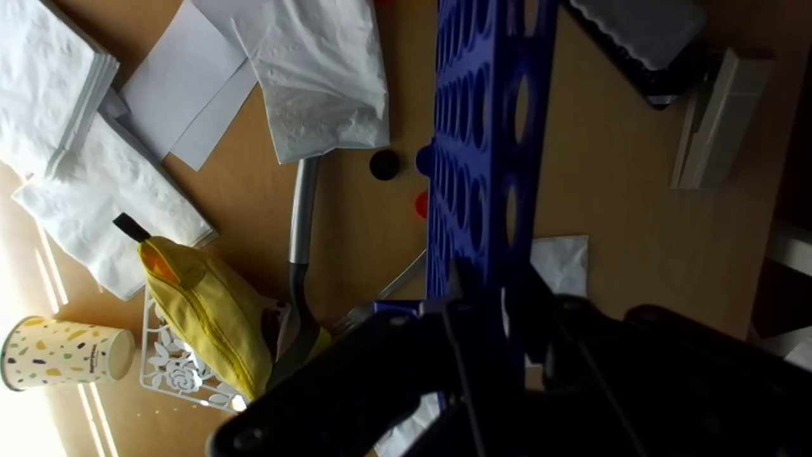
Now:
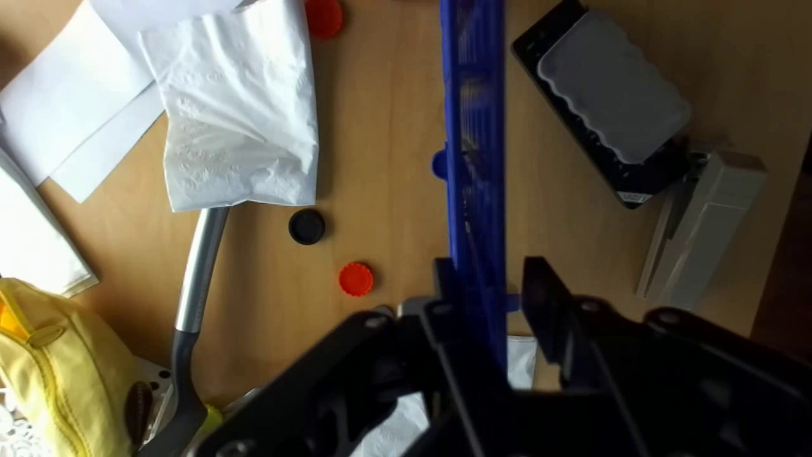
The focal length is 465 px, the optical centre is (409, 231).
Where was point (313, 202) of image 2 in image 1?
[388, 143]
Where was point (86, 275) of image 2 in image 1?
[209, 230]
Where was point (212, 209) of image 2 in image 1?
[307, 159]
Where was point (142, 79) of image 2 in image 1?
[237, 58]
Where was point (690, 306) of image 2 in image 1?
[719, 187]
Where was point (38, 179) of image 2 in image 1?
[161, 155]
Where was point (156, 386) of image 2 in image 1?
[278, 312]
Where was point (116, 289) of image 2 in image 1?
[233, 238]
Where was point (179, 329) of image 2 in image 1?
[292, 261]
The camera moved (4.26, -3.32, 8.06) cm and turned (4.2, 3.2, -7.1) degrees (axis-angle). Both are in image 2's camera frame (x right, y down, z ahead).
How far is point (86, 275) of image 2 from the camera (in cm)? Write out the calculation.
Same point in image 1: (209, 230)
Lens distortion: small
Corrected for the turn = (209, 230) rotated by (-4.2, -3.2, 7.1) degrees = (177, 237)
Shift in x = 177 - 86 = 91 px
Pixels from centre = 177 - 409 = -232 px
Depth = (focal length · move right - pixels from centre · move ahead) / shift = (465 · 4.26 - (-232) · 8.06) / 91 = (1980.9 - (-1869.92)) / 91 = 3850.82 / 91 = 42.3 cm
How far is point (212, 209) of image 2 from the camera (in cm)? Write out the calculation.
Same point in image 1: (307, 159)
Lens distortion: small
Corrected for the turn = (307, 159) rotated by (-4.2, -3.2, 7.1) degrees = (288, 179)
Shift in x = 288 - 212 = 76 px
Pixels from centre = 288 - 409 = -121 px
Depth = (focal length · move right - pixels from centre · move ahead) / shift = (465 · 4.26 - (-121) · 8.06) / 76 = (1980.9 - (-975.26)) / 76 = 2956.16 / 76 = 38.9 cm
